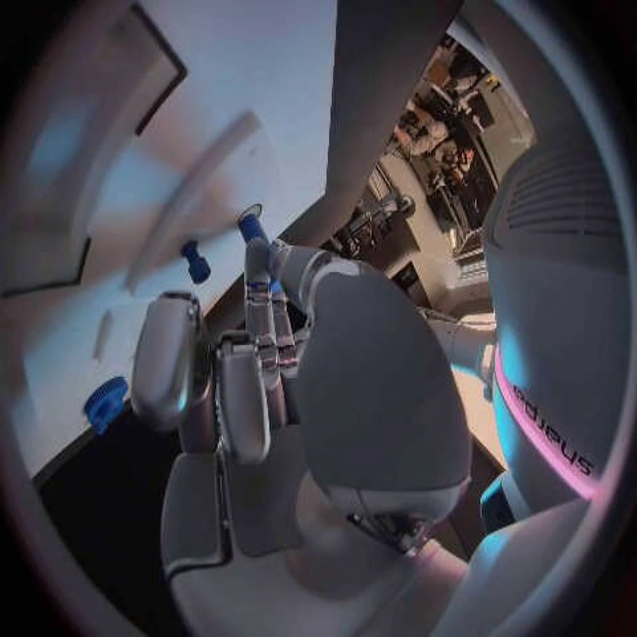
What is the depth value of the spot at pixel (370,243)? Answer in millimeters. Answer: The estimated depth of the spot at pixel (370,243) from the camera is 1417 mm.
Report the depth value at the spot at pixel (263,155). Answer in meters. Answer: From where the picture was taken, the spot at pixel (263,155) is about 0.088 m away.
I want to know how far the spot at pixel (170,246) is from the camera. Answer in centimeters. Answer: Relative to the camera, the spot at pixel (170,246) sits at a depth of 8.0 cm.
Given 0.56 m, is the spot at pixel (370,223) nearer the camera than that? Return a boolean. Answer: false
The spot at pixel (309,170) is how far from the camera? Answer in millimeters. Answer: The spot at pixel (309,170) appears at a camera distance of 142 mm.
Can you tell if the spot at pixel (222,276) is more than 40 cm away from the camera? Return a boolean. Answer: false
